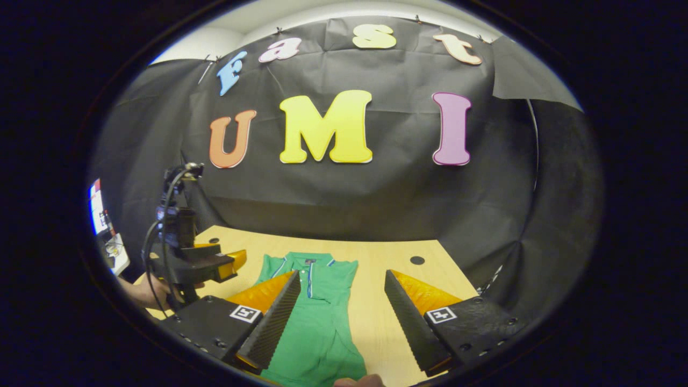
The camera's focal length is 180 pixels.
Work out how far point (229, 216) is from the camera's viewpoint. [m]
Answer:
About 0.71 m.
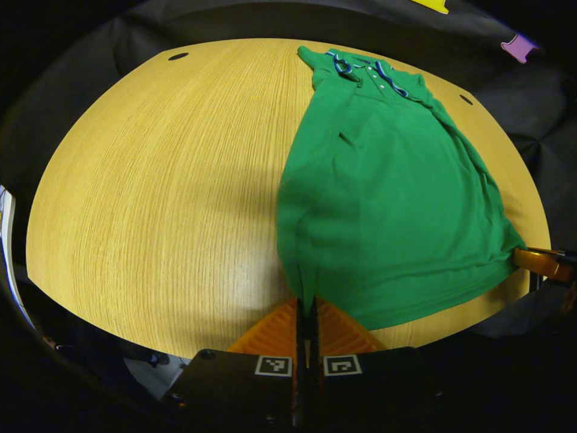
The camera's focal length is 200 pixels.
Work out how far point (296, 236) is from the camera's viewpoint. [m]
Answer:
About 0.16 m.
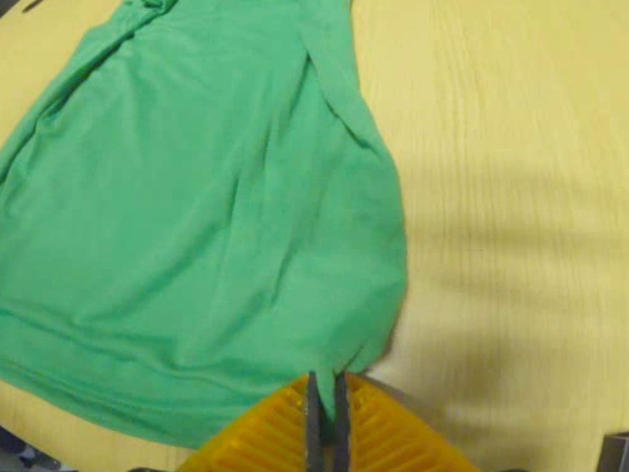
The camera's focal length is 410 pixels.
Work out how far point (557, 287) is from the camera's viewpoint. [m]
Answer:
About 0.16 m.
